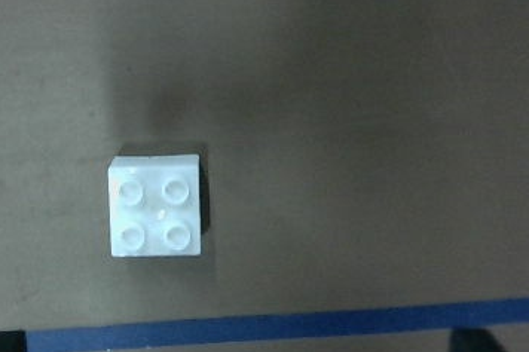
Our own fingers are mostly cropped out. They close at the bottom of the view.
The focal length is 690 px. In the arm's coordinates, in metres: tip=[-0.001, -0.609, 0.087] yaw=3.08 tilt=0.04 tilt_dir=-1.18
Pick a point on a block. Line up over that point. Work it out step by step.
Block: at (152, 190)
Where the gripper would land: (228, 223)
Offset right in the picture ≈ -0.027 m
Offset up in the picture ≈ 0.016 m
Picture right, in the arm's axes = (cos(yaw), sin(yaw)) = (cos(3.08), sin(3.08)) = (-0.998, 0.062)
Picture up, in the arm's axes = (-sin(yaw), cos(yaw)) = (-0.062, -0.998)
Move = offset right * picture right + offset up * picture up = -0.027 * (-0.998, 0.062) + 0.016 * (-0.062, -0.998) = (0.026, -0.018) m
Target = tip + move = (-0.001, -0.609) + (0.026, -0.018) = (0.025, -0.627) m
Distance to move = sqrt(0.026^2 + (-0.018)^2) = 0.032 m
Lined up already (within 0.02 m)? 0.032 >= 0.02, so no
